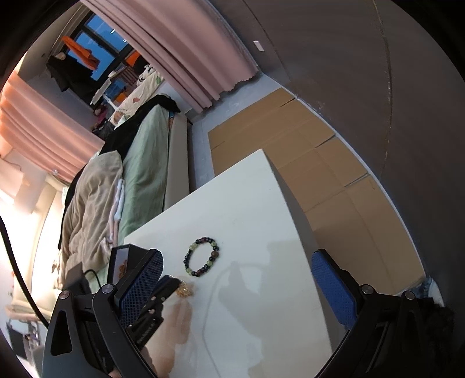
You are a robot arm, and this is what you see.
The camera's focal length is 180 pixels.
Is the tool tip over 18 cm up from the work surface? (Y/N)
N
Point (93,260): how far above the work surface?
Point (93,260) is 5.9 cm above the work surface.
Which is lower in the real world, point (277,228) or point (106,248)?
Of point (277,228) and point (106,248), point (277,228) is lower.
